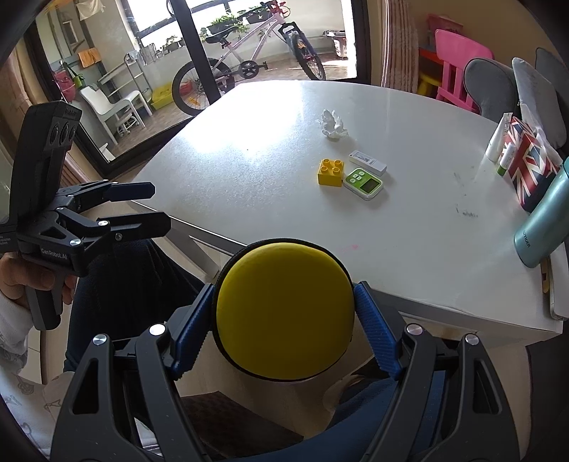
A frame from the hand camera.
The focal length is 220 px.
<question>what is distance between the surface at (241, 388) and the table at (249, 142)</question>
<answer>25.7 in.</answer>
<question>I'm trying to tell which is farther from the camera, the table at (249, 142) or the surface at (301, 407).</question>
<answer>The surface at (301, 407).</answer>
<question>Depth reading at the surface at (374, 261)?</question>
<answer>8.5 in.</answer>
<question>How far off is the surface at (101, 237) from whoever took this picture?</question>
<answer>3.7 in.</answer>
